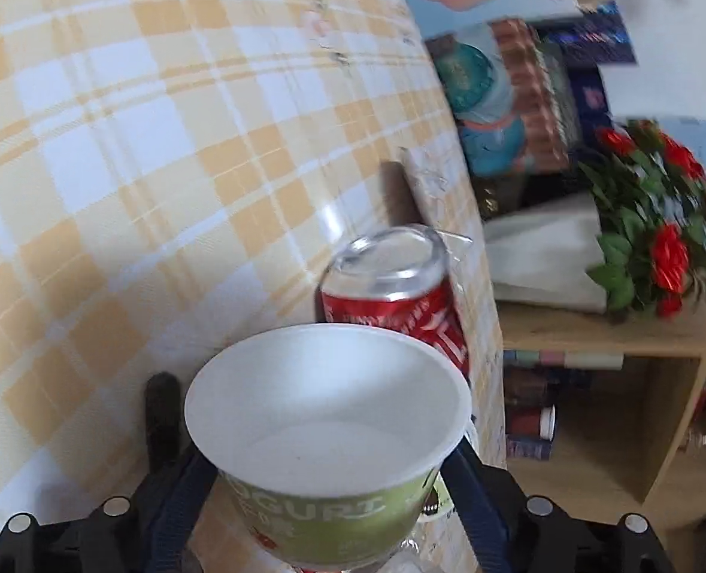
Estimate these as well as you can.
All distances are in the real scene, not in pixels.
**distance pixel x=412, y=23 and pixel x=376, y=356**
384 millimeters

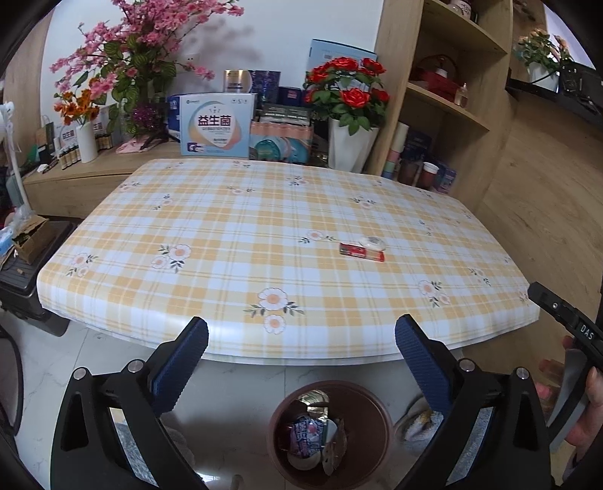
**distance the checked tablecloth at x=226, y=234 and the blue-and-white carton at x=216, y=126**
525 millimeters

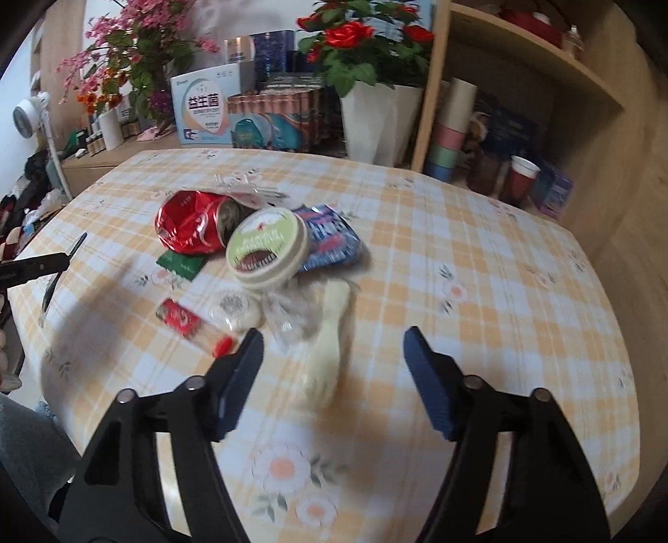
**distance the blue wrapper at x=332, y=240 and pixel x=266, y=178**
216 millimeters

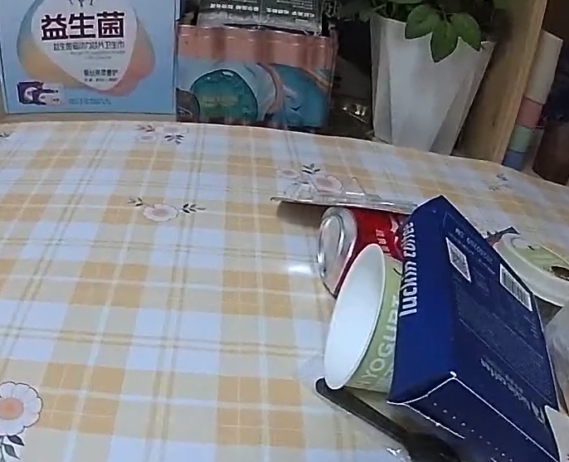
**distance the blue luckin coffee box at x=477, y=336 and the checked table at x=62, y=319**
256 millimeters

